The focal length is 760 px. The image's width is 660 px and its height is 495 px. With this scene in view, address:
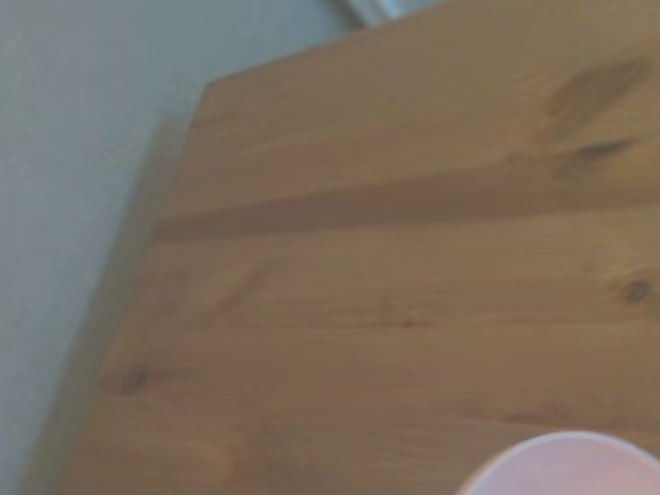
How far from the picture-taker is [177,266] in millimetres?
562

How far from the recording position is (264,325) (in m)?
0.47

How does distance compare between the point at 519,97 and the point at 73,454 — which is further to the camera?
the point at 73,454

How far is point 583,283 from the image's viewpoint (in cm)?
35.5

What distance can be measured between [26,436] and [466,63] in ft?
1.47

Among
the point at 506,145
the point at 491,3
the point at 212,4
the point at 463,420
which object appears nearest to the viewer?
the point at 463,420

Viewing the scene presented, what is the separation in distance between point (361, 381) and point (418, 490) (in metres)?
0.07

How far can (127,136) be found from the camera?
0.72 metres

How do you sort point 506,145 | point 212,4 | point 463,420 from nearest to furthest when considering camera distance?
point 463,420, point 506,145, point 212,4

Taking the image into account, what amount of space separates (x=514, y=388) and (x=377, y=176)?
17.1 cm

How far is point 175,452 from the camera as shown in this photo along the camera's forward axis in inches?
18.54

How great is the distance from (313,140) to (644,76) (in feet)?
0.73

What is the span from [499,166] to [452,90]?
0.245ft

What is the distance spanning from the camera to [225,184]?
57.2cm

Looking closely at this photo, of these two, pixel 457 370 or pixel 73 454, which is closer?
pixel 457 370

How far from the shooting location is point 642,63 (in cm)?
39.0

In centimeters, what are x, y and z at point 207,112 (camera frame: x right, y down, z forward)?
(-10.3, -11.4, 63.8)

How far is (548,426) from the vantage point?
0.34 m

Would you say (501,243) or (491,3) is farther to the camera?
(491,3)

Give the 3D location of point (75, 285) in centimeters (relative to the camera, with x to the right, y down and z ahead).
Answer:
(-22.2, 3.3, 66.0)

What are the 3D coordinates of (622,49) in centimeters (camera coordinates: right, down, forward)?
(15.2, -10.3, 40.1)

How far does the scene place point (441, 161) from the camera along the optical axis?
444 mm

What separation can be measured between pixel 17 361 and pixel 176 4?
1.281 ft
